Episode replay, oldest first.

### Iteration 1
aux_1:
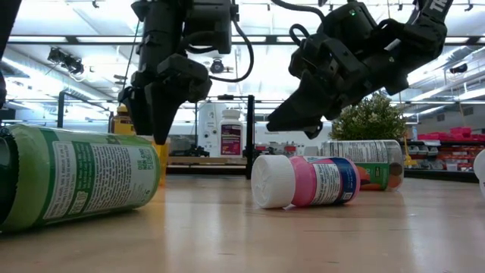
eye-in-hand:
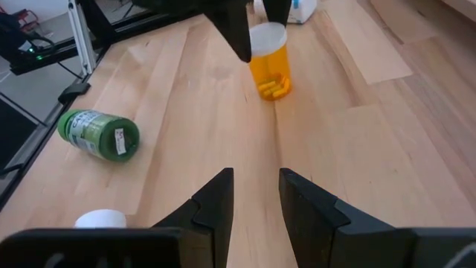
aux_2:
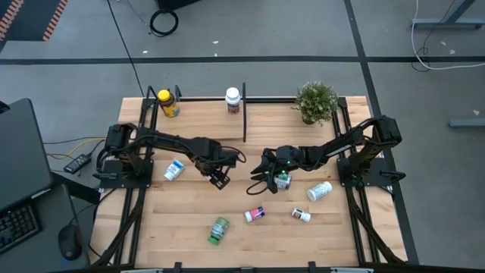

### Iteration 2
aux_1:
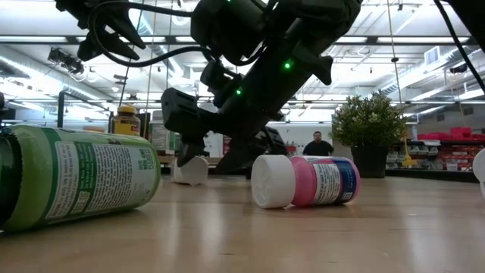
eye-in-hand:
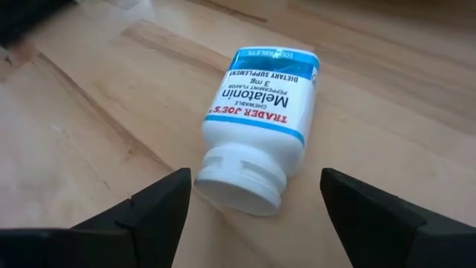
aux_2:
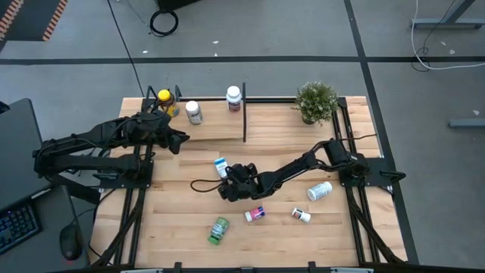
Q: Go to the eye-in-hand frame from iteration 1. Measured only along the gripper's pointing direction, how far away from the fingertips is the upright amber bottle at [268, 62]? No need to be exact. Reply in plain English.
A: Something like 6 inches.
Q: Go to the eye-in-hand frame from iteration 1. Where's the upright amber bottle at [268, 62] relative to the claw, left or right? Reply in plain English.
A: Confirmed: right.
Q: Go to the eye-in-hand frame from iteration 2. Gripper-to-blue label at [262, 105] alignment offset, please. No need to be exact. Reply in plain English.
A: Shift 0 inches right and 1 inch up.
